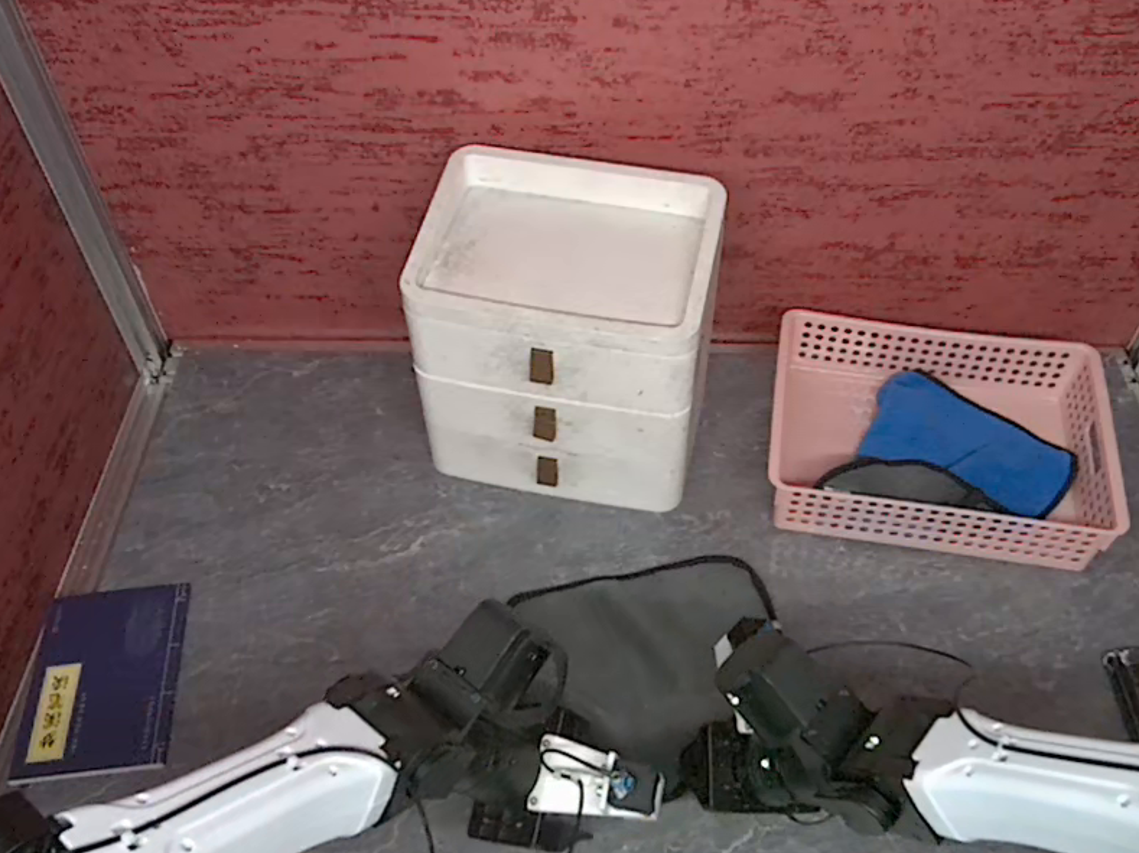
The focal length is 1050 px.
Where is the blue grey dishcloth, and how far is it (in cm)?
(926, 439), 114.1 cm
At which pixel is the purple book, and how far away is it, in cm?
(107, 700), 93.8 cm
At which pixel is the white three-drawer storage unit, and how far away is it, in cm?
(560, 306), 92.7 cm
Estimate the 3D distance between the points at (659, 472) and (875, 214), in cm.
37.1
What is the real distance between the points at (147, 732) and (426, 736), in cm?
43.9
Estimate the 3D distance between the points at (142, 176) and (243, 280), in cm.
15.5
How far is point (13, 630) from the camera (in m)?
0.998
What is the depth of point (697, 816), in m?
0.886
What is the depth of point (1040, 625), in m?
1.009
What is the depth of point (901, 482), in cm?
109.0
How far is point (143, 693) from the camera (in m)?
0.948
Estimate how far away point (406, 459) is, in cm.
112.7
